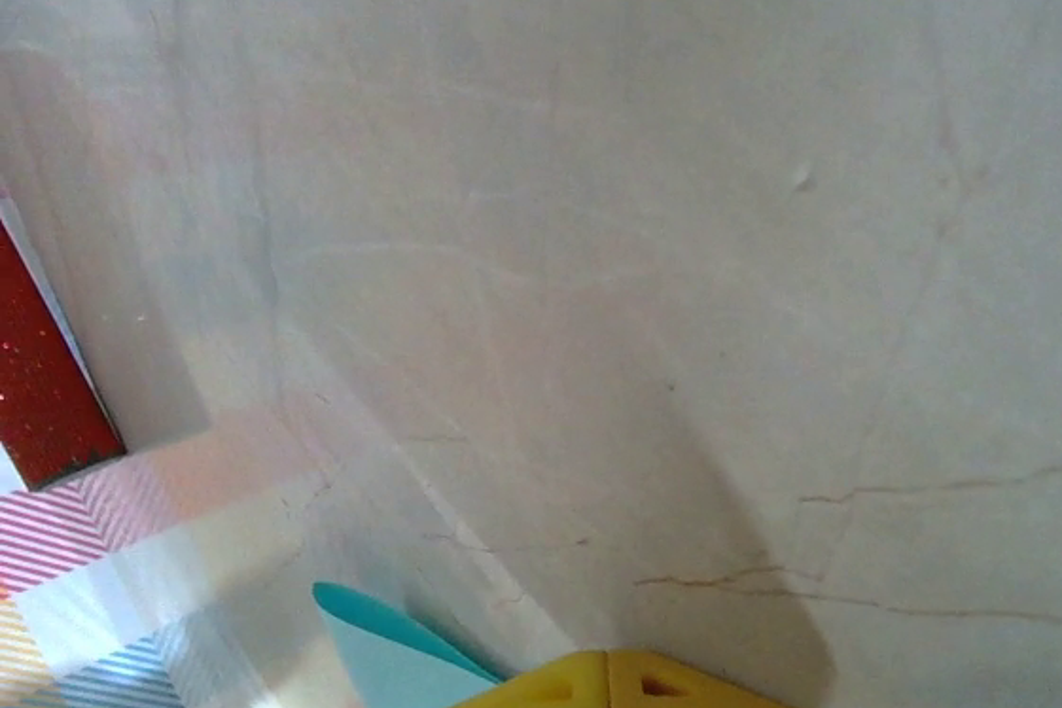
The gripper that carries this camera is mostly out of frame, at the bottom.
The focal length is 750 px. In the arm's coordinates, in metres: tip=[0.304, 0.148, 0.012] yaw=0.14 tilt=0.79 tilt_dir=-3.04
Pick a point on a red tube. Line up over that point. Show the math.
Red tube: at (42, 385)
Going straight down, the gripper lands at: (628, 679)
Gap right in the picture ≈ -0.328 m
Gap up in the picture ≈ -0.046 m, after correcting for the viewing angle (in raw pixels, the point is above the landing spot)
Picture right, in the arm's axes = (cos(yaw), sin(yaw)) = (cos(0.14), sin(0.14)) = (0.990, 0.140)
Picture up, in the arm's axes = (-sin(yaw), cos(yaw)) = (-0.140, 0.990)
Move = gap right * picture right + gap up * picture up = -0.328 * (0.990, 0.140) + (-0.046) * (-0.140, 0.990) = (-0.318, -0.091) m
Goal = tip + move = (0.304, 0.148) + (-0.318, -0.091) = (-0.014, 0.057) m
Distance to move = sqrt((-0.318)^2 + (-0.091)^2) = 0.331 m
Lined up already (within 0.02 m)? 0.331 >= 0.02, so no
